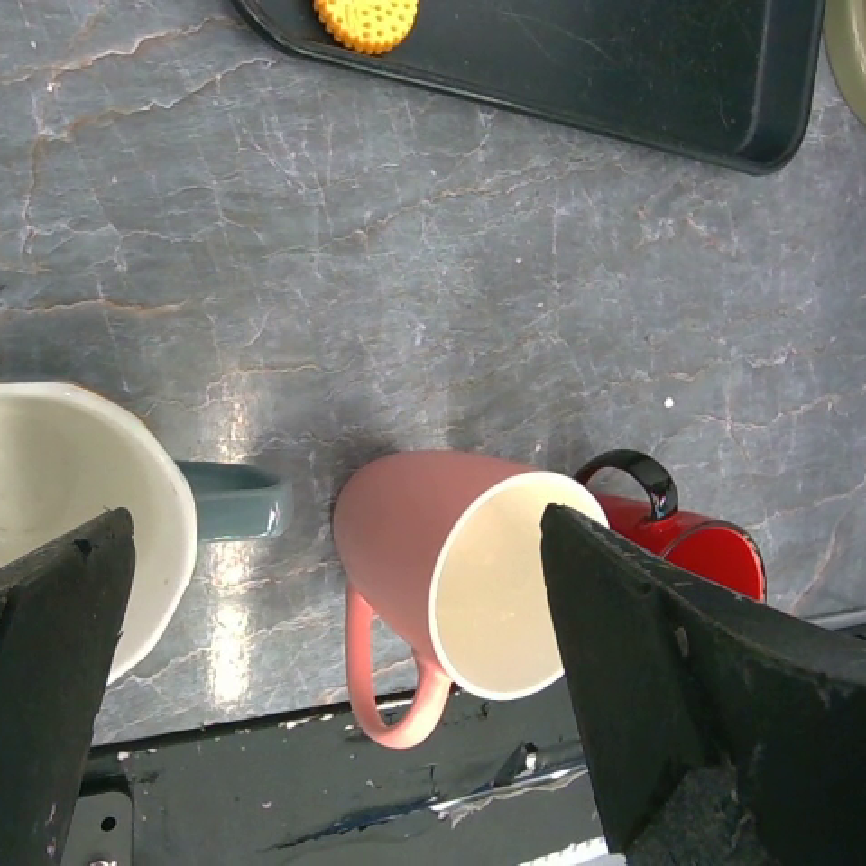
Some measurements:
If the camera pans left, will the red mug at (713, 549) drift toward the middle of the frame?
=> No
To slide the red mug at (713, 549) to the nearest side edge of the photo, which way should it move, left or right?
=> Right
